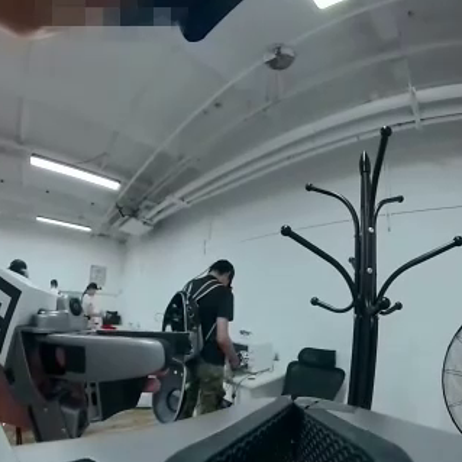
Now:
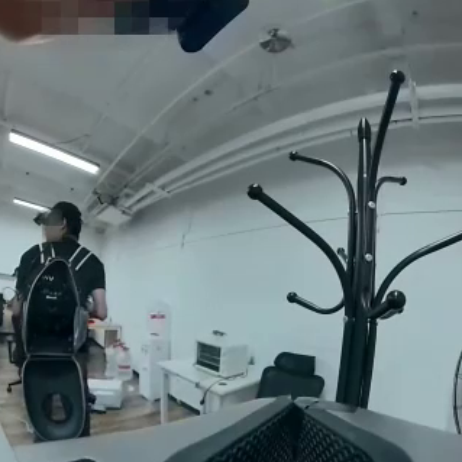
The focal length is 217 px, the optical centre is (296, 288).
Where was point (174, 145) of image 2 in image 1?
[189, 158]
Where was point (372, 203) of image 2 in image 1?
[372, 228]
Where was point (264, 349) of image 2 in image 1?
[287, 346]
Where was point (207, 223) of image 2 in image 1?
[227, 230]
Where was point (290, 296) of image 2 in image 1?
[313, 300]
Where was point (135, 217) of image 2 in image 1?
[156, 227]
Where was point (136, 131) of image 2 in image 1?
[152, 146]
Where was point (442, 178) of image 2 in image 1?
[448, 176]
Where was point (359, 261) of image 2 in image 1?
[363, 273]
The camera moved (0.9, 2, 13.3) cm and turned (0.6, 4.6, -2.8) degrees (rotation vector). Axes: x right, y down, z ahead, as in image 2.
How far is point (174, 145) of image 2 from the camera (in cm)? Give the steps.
Match in image 1: (189, 158)
Lens distortion: too large to triangulate
Depth by eye ~ 227.2 cm
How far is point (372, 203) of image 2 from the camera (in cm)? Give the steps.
Match in image 1: (372, 228)
Lens distortion: too large to triangulate
Depth by eye ~ 33.5 cm
